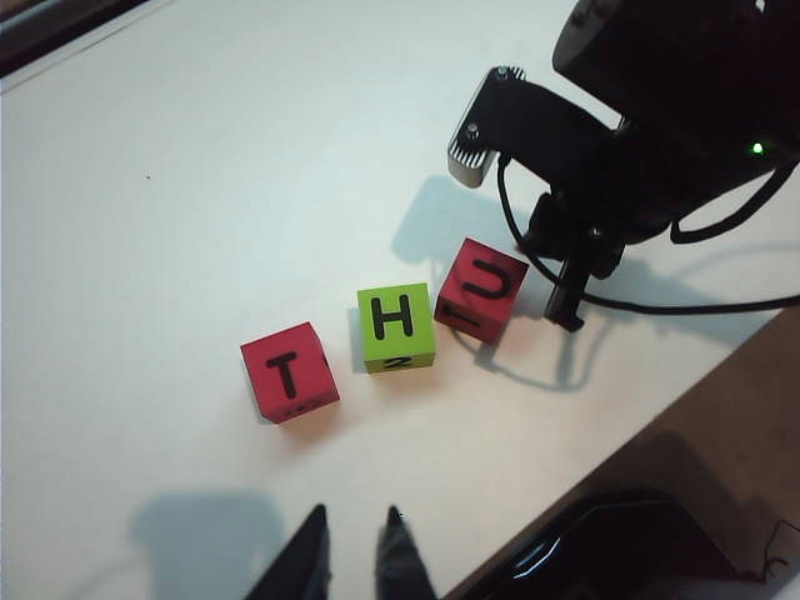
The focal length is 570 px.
Is the lime green block at (398, 338) too wide to fit in the gripper, which opens to 2.4 centimetres?
Answer: yes
Could you work out how the red block at (293, 384) must move to reach the lime green block at (398, 338), in terms of the camera's left/right, up/down and forward/back? Answer in cm. No need to be exact. Use signs: + is left and down and forward.
Answer: (-7, -3, 1)
Does the red block at (293, 384) measure under 8.9 centimetres across?
Answer: yes
